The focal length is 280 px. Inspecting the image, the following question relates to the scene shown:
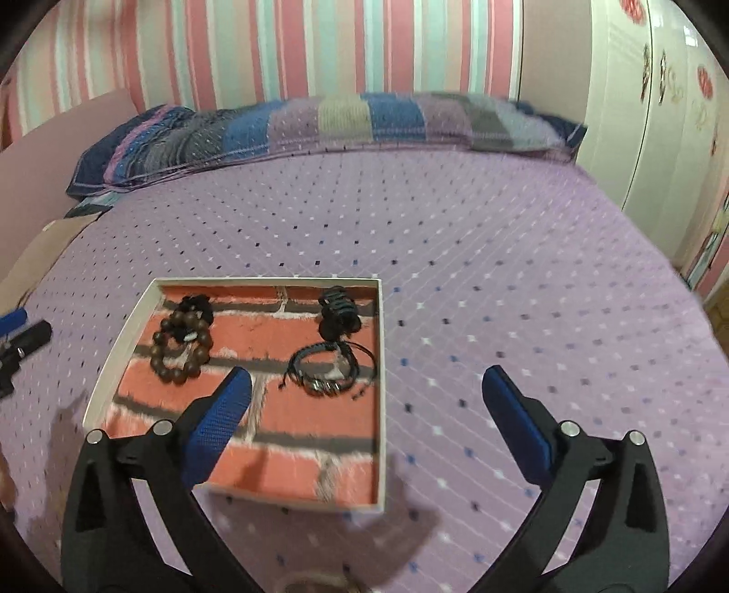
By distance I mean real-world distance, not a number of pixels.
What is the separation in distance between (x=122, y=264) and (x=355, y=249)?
0.505 metres

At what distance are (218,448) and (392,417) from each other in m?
0.194

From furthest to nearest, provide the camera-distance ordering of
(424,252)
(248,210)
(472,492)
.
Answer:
(248,210), (424,252), (472,492)

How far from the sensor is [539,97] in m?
0.913

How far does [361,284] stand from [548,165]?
893 millimetres

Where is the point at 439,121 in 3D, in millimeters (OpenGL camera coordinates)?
(245, 545, -768)

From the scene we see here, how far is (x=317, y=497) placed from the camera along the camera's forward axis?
0.187 metres

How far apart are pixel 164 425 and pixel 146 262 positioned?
0.527 m

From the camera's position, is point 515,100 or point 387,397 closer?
point 387,397

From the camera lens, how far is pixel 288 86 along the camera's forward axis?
1146mm

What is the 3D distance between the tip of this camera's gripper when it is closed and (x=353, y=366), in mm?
157

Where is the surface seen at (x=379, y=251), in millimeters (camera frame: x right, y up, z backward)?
(23, 57, -413)

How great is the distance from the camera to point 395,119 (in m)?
0.763

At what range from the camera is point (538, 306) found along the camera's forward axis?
0.325 meters

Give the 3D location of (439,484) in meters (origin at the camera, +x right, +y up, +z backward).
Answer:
(0.065, -0.166, -0.192)

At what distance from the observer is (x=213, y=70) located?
40.09 inches

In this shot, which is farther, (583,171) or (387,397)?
(583,171)

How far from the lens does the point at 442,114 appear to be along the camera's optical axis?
0.772m

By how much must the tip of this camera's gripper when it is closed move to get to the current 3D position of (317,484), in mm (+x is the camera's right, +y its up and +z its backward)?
(-40, -128, -67)

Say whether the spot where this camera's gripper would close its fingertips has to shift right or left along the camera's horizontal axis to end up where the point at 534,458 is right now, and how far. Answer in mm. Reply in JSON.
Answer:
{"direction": "right", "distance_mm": 50}

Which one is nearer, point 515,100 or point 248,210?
point 248,210

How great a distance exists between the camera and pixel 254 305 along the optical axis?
1.124 ft

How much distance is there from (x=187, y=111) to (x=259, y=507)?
5.553ft

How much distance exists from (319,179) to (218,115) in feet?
2.919

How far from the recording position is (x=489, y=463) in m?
0.200

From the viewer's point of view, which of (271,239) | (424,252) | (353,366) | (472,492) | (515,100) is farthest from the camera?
(515,100)

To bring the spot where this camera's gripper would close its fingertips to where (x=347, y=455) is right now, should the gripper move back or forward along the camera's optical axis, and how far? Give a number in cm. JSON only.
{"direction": "forward", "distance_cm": 8.7}
